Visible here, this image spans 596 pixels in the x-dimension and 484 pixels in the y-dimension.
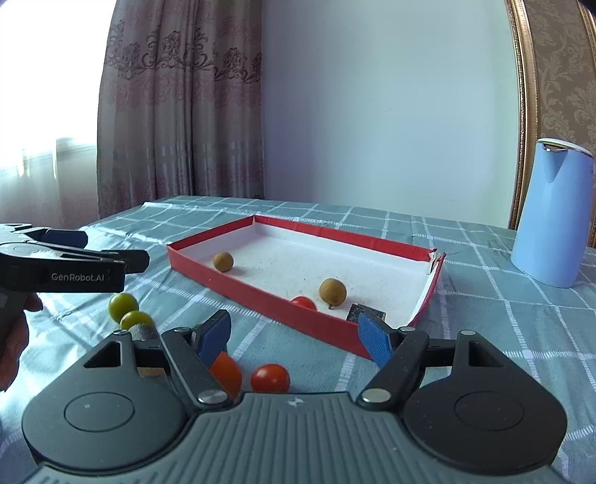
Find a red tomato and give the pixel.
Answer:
[304,302]

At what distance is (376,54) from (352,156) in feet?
1.602

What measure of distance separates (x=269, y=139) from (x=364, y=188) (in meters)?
0.579

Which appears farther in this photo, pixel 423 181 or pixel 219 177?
pixel 219 177

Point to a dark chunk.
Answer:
(363, 312)

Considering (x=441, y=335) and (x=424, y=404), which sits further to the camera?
(x=441, y=335)

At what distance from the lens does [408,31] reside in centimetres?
82.8

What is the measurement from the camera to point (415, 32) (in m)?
0.811

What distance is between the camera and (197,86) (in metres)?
1.007

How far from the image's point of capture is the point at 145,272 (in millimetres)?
356

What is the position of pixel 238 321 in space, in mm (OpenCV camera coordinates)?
(-57, 73, 268)

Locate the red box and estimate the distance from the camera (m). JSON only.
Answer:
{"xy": [261, 294], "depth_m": 0.259}

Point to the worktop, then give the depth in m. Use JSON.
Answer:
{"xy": [503, 335], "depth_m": 0.219}

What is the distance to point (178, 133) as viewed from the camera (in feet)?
3.345

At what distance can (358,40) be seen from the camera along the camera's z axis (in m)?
0.962

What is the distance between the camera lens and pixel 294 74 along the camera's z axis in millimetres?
1188

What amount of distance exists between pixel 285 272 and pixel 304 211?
0.321m

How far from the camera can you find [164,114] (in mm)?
910

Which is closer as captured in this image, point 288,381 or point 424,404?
point 424,404

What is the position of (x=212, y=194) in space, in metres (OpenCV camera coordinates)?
(-0.374, -0.241, 1.200)

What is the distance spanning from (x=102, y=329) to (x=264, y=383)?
189mm
